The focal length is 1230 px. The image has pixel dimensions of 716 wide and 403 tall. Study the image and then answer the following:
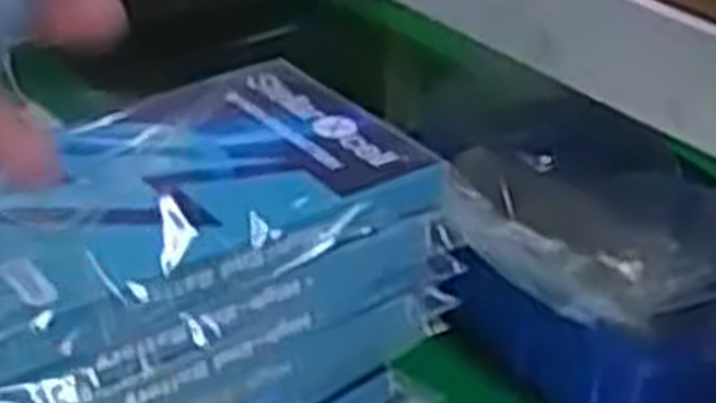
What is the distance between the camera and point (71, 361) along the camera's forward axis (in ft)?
0.88

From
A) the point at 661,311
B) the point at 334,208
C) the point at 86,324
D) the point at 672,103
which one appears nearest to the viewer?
the point at 86,324

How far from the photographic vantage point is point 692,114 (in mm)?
373

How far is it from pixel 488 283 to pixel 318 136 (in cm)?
18.6

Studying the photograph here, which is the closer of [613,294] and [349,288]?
[349,288]

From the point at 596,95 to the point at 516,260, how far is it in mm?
97

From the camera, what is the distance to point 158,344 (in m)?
0.28

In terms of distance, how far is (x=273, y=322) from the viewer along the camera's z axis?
307 millimetres

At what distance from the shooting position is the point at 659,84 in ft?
1.25

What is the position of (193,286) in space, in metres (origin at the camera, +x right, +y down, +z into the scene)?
(-0.037, 0.019, 0.283)

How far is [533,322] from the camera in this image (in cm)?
50.2

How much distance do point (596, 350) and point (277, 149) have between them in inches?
8.39

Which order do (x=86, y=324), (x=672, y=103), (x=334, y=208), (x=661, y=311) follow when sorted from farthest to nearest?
(x=661, y=311)
(x=672, y=103)
(x=334, y=208)
(x=86, y=324)

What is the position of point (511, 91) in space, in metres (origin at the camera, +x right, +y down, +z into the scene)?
(0.058, -0.041, 0.465)

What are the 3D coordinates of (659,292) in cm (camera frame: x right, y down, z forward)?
(11.2, 3.4, 45.7)

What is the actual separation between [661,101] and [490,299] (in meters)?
0.15

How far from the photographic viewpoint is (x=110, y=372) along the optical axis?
0.28 meters

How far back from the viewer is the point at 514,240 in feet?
1.55

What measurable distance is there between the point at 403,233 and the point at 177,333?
0.06m

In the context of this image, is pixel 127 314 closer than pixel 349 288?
Yes

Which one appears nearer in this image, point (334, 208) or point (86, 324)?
point (86, 324)

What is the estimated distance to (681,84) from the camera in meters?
0.38

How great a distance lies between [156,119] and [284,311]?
68 mm
